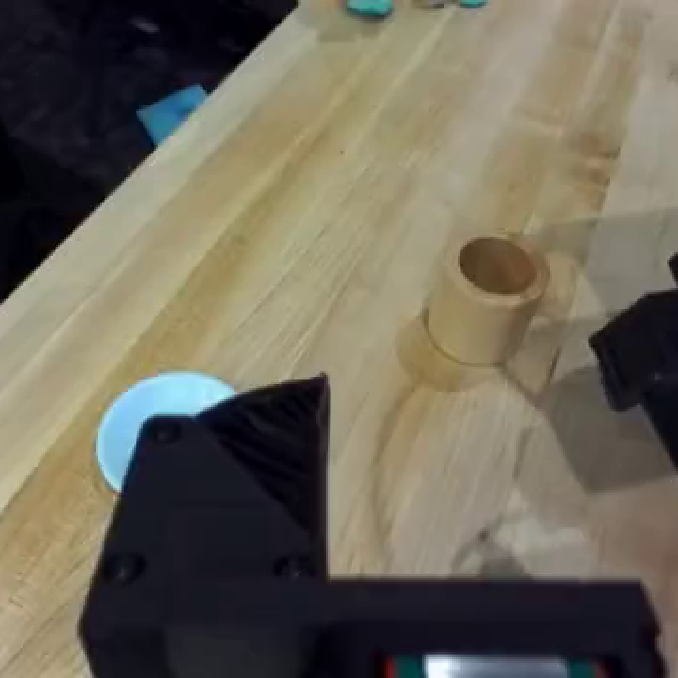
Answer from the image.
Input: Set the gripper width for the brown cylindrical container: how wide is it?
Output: ~55 mm.
